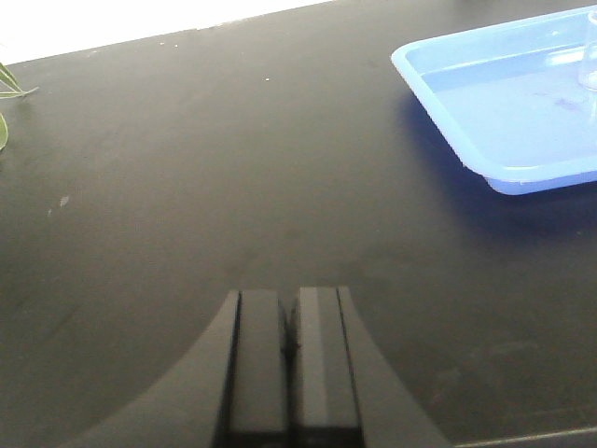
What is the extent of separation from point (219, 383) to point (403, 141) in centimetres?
33.9

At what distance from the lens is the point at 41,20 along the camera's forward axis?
782 millimetres

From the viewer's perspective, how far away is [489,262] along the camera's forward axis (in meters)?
0.271

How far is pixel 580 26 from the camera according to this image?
466 millimetres

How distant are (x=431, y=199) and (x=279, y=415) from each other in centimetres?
27.2

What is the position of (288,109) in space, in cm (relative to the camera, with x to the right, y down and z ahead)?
(-0.1, -9.8, 47.6)

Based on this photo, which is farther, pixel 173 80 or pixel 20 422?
pixel 173 80

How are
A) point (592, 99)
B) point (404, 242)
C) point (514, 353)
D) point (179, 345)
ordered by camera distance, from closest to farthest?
1. point (514, 353)
2. point (179, 345)
3. point (404, 242)
4. point (592, 99)

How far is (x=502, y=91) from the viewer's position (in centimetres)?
42.4

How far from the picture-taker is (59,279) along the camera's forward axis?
32.9 cm

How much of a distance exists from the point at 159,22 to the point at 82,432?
718 mm

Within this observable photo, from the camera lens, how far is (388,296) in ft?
0.869

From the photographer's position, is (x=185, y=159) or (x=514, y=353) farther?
(x=185, y=159)

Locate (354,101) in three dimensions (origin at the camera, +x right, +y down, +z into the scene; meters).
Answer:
(0.065, -0.104, 0.464)

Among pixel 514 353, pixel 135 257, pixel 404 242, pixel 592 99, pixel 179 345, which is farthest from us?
pixel 592 99

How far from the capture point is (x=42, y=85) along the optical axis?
0.681 metres

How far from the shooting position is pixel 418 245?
0.292 metres

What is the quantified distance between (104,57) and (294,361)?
2.497 feet

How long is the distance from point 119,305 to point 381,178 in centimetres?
20.8

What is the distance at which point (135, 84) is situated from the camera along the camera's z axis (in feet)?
2.027

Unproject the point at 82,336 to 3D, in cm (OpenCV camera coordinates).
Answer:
(-12.7, 8.2, 28.3)

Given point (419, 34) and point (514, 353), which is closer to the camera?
point (514, 353)

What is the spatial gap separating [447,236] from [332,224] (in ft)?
0.250
